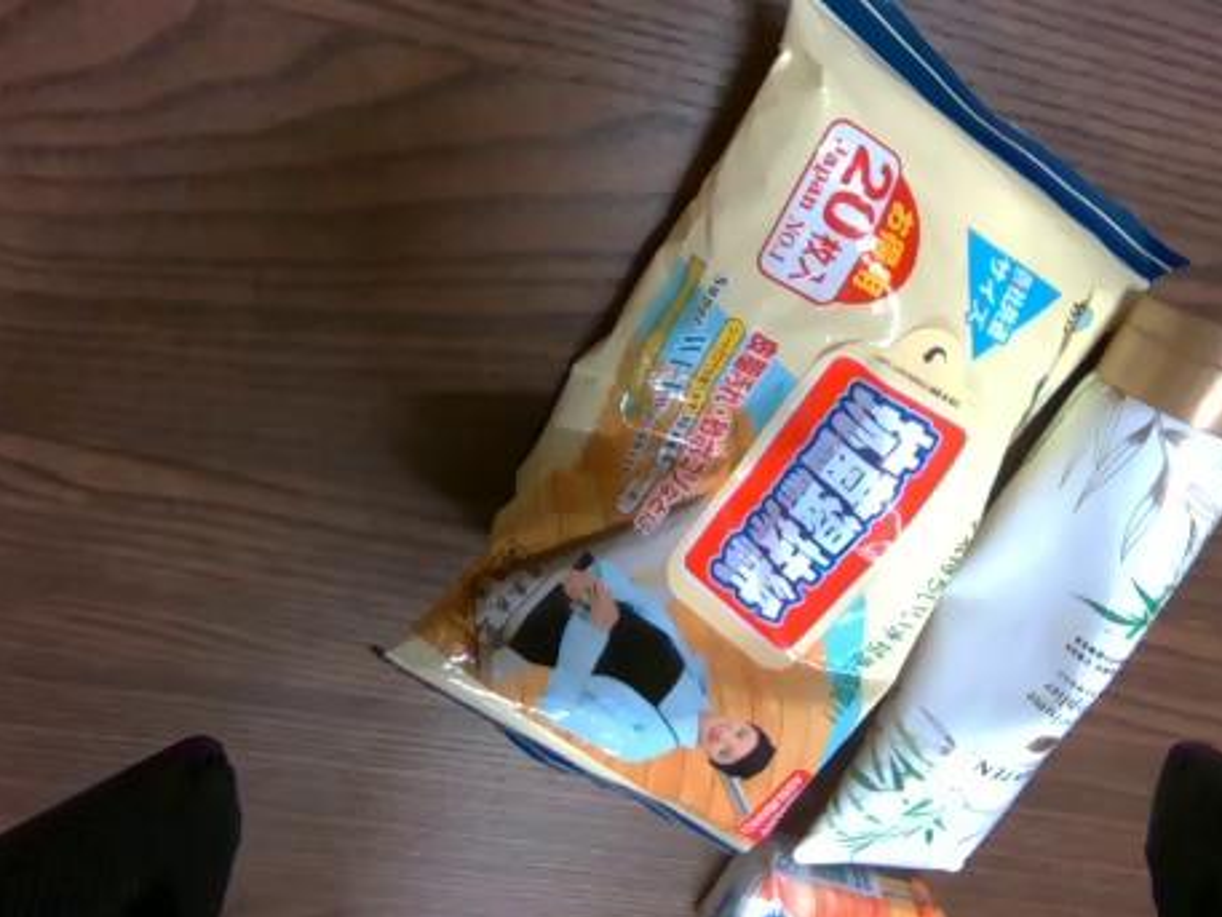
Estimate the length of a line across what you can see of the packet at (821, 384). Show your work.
Real size ≈ 19.8 cm
Opposite edges: (570, 769), (996, 118)
Size in the image = √((996 - 570)² + (769 - 118)²) = 778 px
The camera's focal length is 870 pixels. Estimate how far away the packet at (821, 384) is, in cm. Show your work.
Depth = focal length · real size / size in the image = 870 · 19.8 / 778 = 22.1 cm
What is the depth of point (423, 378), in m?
0.25
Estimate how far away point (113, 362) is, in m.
0.24
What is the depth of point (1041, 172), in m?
0.22
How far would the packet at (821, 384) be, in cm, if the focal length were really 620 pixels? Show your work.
Depth = focal length · real size / size in the image = 620 · 19.8 / 778 = 15.8 cm
